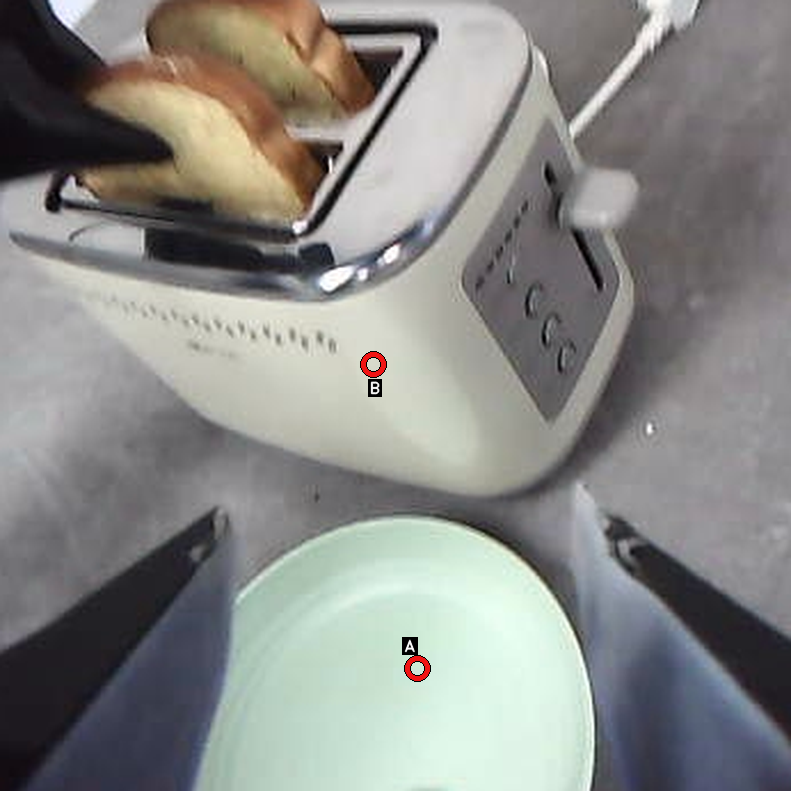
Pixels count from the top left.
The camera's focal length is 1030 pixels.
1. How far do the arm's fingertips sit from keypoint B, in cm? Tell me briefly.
Distance is 27.1 centimetres.
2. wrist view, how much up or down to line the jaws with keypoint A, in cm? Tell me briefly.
Keypoint A is 22.7 centimetres down.
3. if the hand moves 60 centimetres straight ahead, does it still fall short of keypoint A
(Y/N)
N
